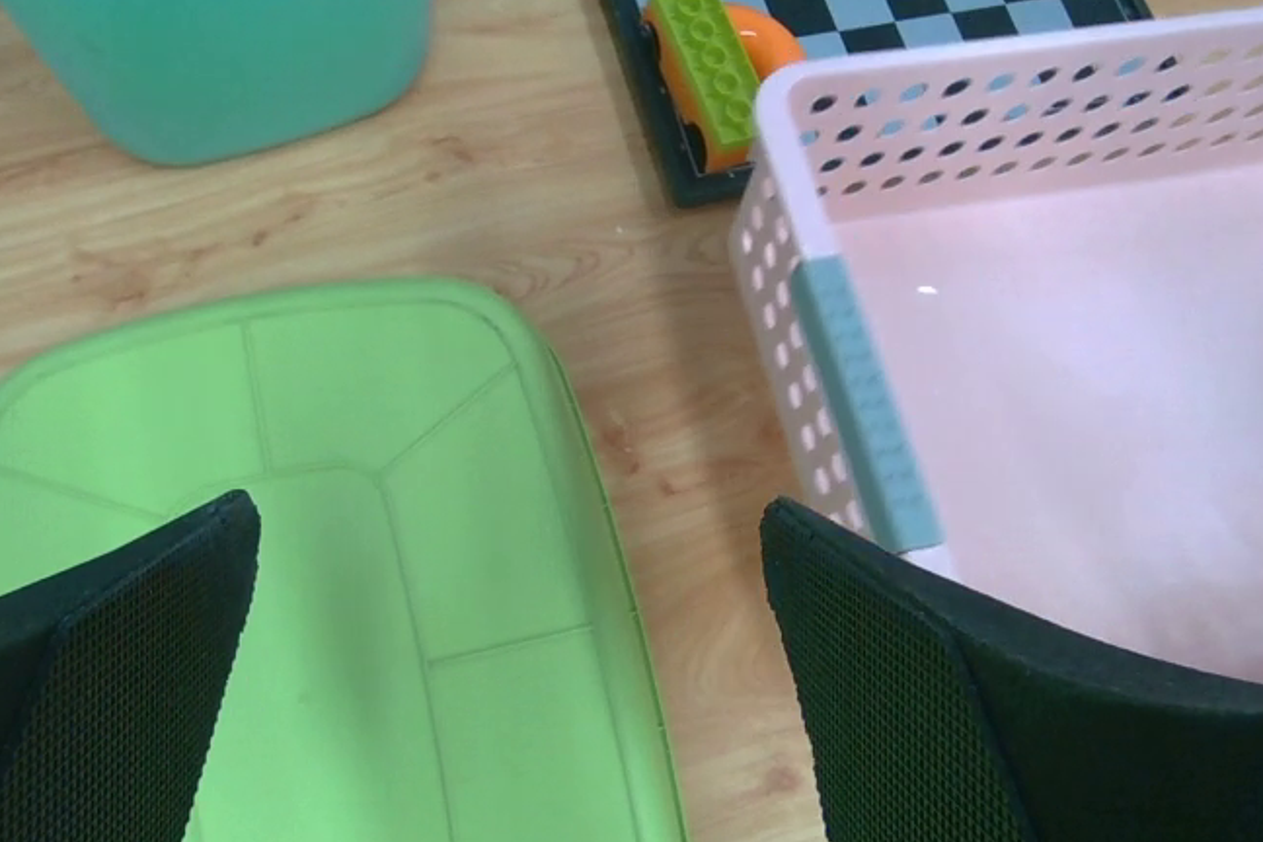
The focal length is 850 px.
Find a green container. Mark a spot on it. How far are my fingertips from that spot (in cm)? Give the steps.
Where the fingertips would meet: pixel (505, 509), depth ~ 14.9 cm
Green container: pixel (229, 36), depth ~ 34.4 cm
Ahead = object depth - fingertip depth = 34.4 - 14.9 = 19.5 cm
Right of the fingertips ~ -11.5 cm
Down from the fingertips ~ -17.0 cm
Straight-line distance = sqrt(ahead**2 + right**2 + down**2) = sqrt(19.5**2 + (-11.5)**2 + (-17.0)**2) = 28.3 cm
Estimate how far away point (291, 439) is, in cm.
32.6
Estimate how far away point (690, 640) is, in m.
0.392
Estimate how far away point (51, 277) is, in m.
0.416
